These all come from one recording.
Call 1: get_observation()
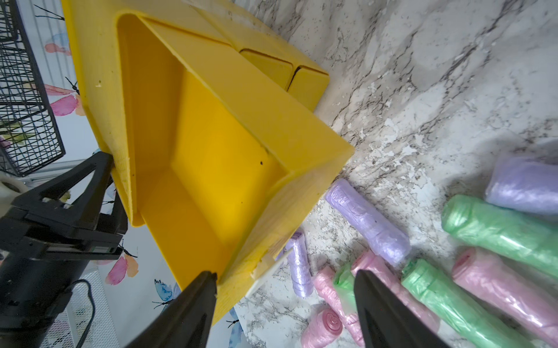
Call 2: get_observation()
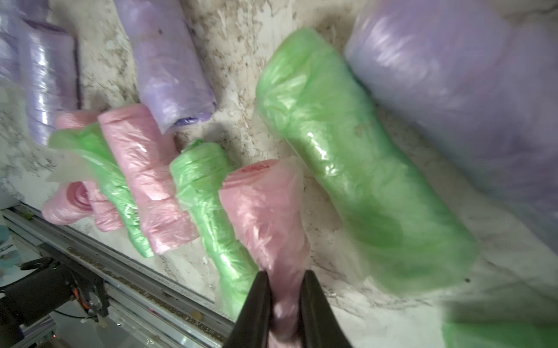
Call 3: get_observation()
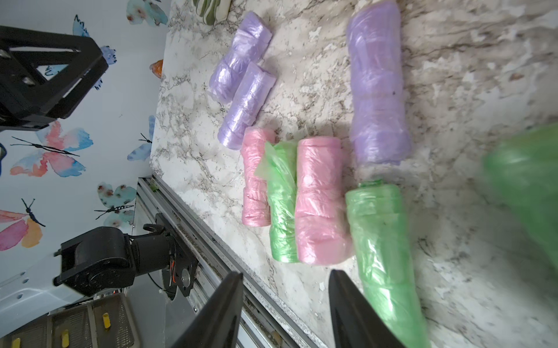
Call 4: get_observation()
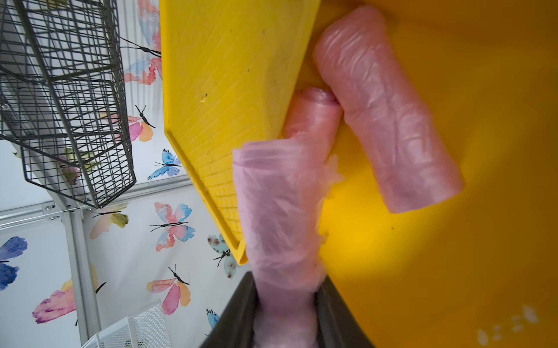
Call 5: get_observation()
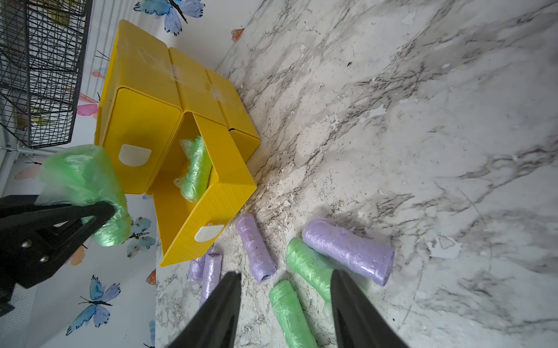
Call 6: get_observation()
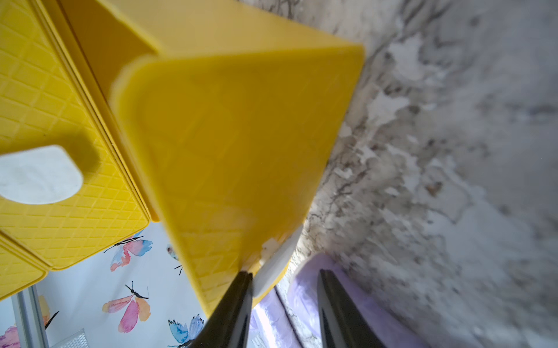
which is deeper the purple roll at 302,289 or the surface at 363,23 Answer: the purple roll at 302,289
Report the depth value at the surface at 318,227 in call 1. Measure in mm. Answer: 328 millimeters
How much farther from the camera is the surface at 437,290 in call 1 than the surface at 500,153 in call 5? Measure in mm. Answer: 29 millimeters
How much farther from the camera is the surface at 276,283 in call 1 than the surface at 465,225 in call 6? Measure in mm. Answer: 378 millimeters
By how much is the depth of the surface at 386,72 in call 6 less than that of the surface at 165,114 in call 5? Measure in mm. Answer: 210 millimeters
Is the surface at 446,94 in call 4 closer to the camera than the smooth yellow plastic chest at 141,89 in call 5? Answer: yep
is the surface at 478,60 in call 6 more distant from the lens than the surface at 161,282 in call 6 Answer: nope
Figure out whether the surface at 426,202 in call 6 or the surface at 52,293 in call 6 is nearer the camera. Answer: the surface at 426,202 in call 6
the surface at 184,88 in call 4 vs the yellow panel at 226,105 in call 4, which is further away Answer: the surface at 184,88 in call 4
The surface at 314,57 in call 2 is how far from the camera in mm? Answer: 73 millimeters
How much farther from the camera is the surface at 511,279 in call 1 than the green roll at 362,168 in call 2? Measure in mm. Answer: 89 millimeters
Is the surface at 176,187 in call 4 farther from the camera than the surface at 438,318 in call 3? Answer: yep
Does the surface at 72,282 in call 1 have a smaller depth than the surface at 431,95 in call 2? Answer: nope
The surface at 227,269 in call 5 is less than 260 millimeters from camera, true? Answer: nope
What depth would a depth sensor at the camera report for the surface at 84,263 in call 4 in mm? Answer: 459 millimeters
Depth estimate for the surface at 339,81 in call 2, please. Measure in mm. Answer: 73 millimeters
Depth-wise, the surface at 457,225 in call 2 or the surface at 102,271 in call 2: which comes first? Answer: the surface at 457,225 in call 2
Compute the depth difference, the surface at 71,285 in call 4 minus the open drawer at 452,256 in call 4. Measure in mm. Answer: 341 millimeters
